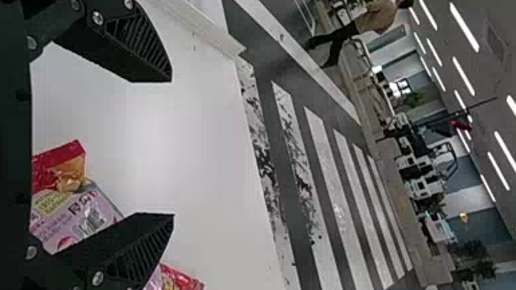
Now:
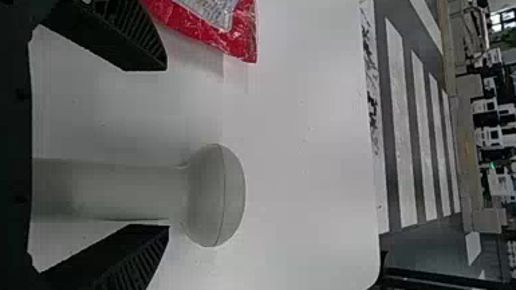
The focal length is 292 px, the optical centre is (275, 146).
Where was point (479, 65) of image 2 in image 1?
[392, 128]
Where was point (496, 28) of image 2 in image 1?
[397, 94]
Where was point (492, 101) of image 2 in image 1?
[410, 156]
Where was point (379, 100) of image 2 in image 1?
[313, 182]
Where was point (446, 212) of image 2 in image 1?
[400, 273]
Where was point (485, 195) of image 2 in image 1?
[430, 242]
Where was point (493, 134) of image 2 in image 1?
[420, 185]
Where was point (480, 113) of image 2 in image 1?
[404, 168]
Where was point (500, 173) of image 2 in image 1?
[436, 220]
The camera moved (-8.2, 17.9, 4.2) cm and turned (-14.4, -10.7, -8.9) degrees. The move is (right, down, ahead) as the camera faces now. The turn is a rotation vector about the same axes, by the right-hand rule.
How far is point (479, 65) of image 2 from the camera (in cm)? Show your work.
Same point in image 1: (392, 128)
Lens distortion: small
Corrected for the turn = (392, 128) rotated by (14.4, 10.7, 8.9) degrees = (476, 72)
Shift in y = 72 − 65 = 7 px, too small to triangulate
Depth by eye ≈ 642.2 cm
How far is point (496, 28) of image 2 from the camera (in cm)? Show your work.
Same point in image 1: (397, 94)
Lens distortion: small
Corrected for the turn = (397, 94) rotated by (14.4, 10.7, 8.9) degrees = (495, 31)
Shift in y = 31 − 28 = 3 px, too small to triangulate
Depth by eye ≈ 1192.1 cm
